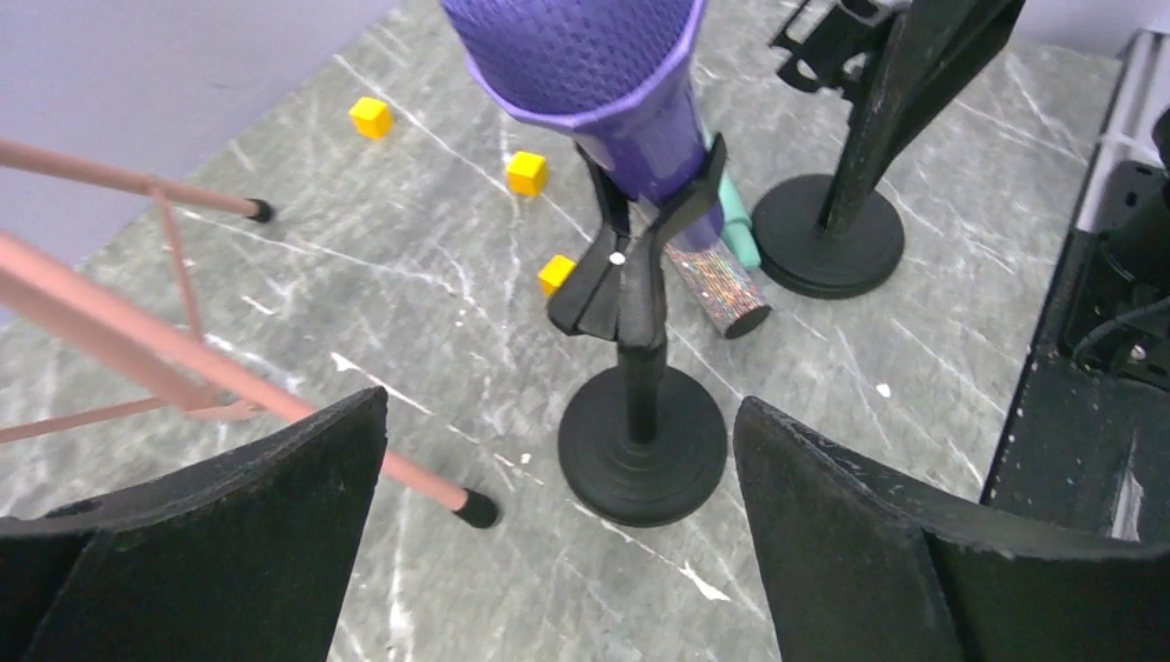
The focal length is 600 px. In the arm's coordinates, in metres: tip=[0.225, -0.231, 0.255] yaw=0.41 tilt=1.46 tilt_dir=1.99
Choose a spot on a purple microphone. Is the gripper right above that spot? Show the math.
Purple microphone: at (578, 62)
Spot straight below the gripper: (611, 586)
Error right in the picture ≈ 0.011 m (as if seen from straight overhead; perspective puts the point's pixel left of the landing spot)
Error up in the picture ≈ 0.031 m
Picture right, in the arm's axes = (cos(yaw), sin(yaw)) = (cos(0.41), sin(0.41)) = (0.917, 0.399)
Picture up, in the arm's axes = (-sin(yaw), cos(yaw)) = (-0.399, 0.917)
Move = error right × picture right + error up × picture up = 0.011 × (0.917, 0.399) + 0.031 × (-0.399, 0.917) = (-0.002, 0.033) m
Goal = tip + move = (0.225, -0.231) + (-0.002, 0.033) = (0.223, -0.198) m
Distance to move = √((-0.002)² + 0.033²) = 0.033 m
Lined up (within 0.02 m)? 0.033 ≥ 0.02, so no
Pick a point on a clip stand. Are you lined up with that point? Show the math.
Clip stand: at (643, 428)
Spot straight below the gripper: (611, 586)
Error right in the picture ≈ 0.022 m
Error up in the picture ≈ 0.080 m
Picture right, in the arm's axes = (cos(yaw), sin(yaw)) = (cos(0.41), sin(0.41)) = (0.917, 0.399)
Picture up, in the arm's axes = (-sin(yaw), cos(yaw)) = (-0.399, 0.917)
Move = error right × picture right + error up × picture up = 0.022 × (0.917, 0.399) + 0.080 × (-0.399, 0.917) = (-0.012, 0.082) m
Goal = tip + move = (0.225, -0.231) + (-0.012, 0.082) = (0.213, -0.149) m
Distance to move = √((-0.012)² + 0.082²) = 0.083 m
Lined up (within 0.02 m)? 0.083 ≥ 0.02, so no
